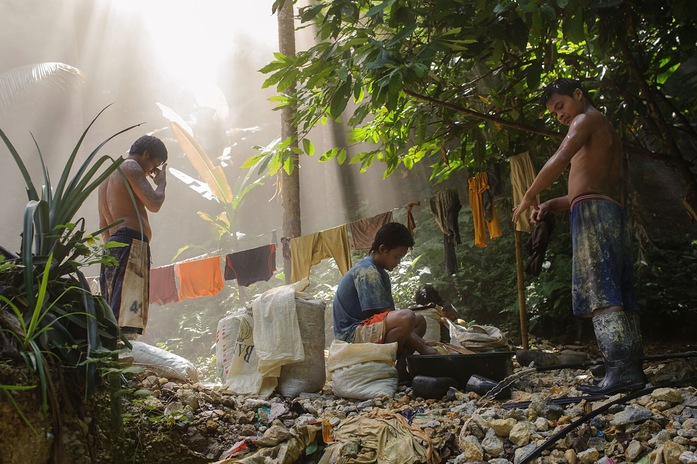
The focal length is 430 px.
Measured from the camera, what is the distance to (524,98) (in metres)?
4.63

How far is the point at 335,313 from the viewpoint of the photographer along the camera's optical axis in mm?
3742

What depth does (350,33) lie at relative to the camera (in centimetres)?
329

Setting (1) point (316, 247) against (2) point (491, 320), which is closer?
(1) point (316, 247)

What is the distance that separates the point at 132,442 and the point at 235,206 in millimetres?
11103

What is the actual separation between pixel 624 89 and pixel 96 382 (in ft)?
16.7

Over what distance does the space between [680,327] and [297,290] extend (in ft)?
16.4

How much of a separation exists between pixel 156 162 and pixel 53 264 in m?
2.20

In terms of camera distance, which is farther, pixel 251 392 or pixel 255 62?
pixel 255 62

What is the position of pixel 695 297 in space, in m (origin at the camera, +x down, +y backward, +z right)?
(0.82, -5.45, 4.38)

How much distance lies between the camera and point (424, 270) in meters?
8.43

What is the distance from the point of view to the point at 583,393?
260cm

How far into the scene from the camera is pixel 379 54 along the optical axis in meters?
2.48

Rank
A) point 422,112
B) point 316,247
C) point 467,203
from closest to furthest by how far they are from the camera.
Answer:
1. point 422,112
2. point 316,247
3. point 467,203

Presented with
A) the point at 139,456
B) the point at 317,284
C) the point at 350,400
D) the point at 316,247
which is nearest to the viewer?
the point at 139,456

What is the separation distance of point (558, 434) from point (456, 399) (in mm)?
1008

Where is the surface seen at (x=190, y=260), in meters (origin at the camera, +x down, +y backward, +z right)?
(0.55, -8.21, -3.01)

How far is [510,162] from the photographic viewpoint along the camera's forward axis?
4684 mm

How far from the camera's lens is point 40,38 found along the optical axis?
782 inches

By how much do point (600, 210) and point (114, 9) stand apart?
90.5 feet

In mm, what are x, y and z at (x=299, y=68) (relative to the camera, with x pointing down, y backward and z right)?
(-1205, -3182, -366)

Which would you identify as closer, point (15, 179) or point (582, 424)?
point (582, 424)

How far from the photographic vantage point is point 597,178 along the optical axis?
2.71m
